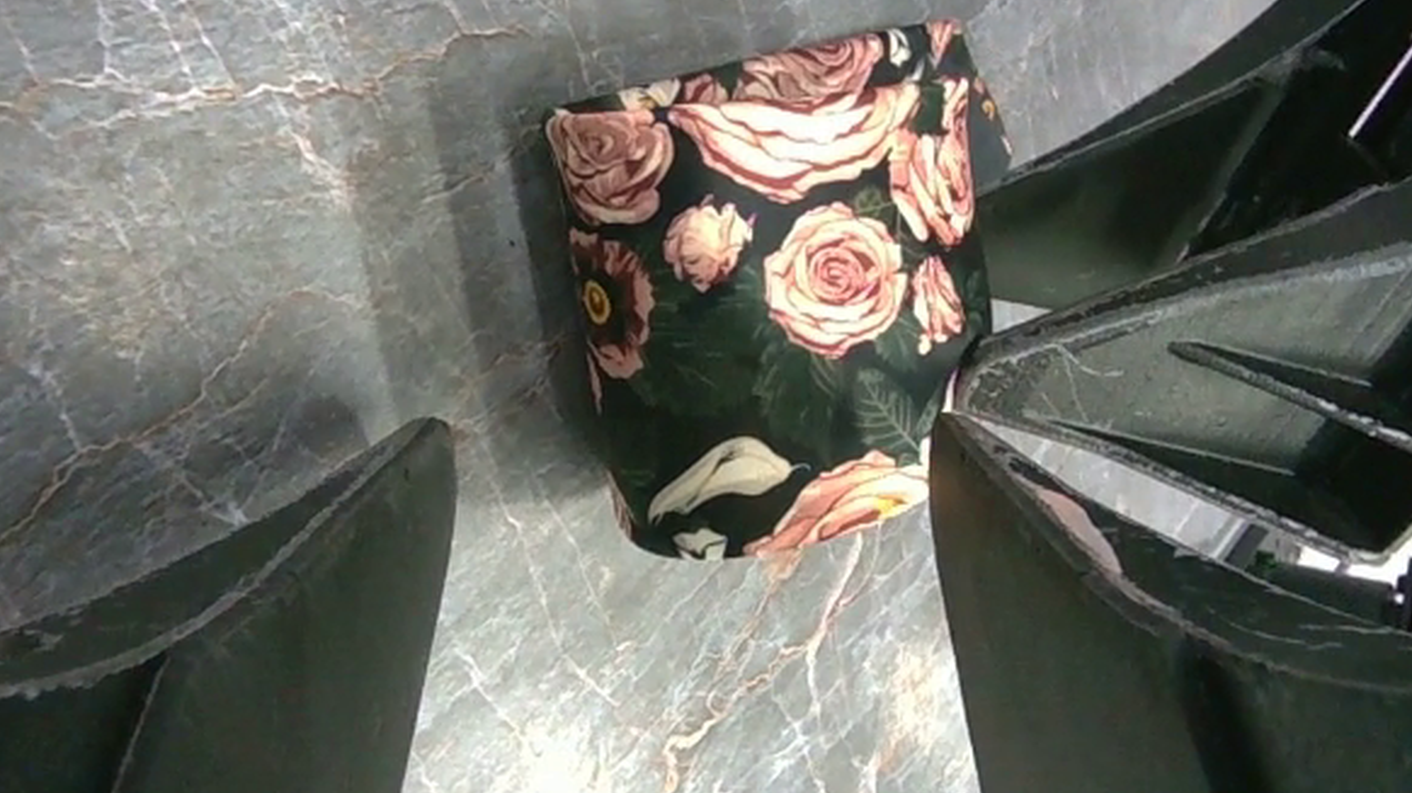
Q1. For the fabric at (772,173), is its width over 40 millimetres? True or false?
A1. True.

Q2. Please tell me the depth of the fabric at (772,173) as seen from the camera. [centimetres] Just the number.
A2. 14.8

